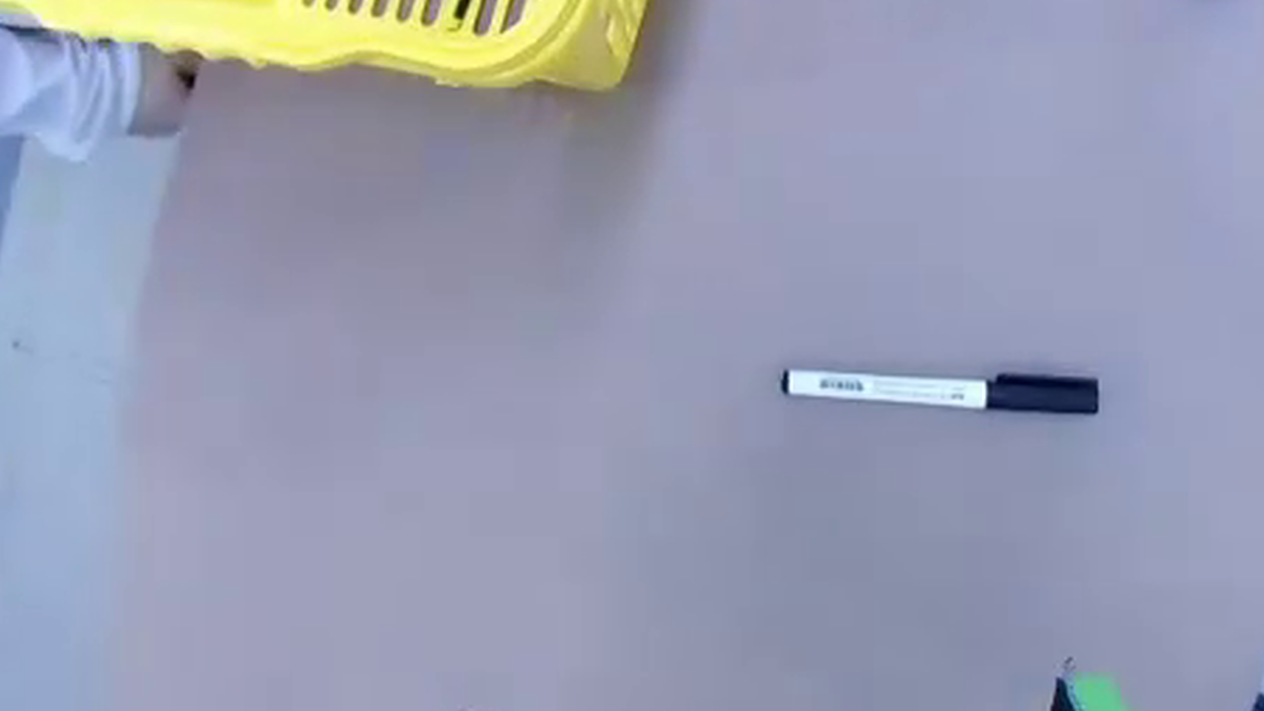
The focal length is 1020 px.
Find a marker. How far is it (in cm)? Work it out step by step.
Pixel: (1051, 394)
Edge pixels: (782, 380), (1096, 397)
Size in pixels = √((1096 − 782)² + (397 − 380)²) = 314 px
True size ≈ 13.6 cm
Depth = focal length × true size / size in pixels = 1020 × 13.6 / 314 = 44.2 cm
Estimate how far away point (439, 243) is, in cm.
45.7
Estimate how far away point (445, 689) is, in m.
0.475
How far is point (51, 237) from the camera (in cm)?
148.4
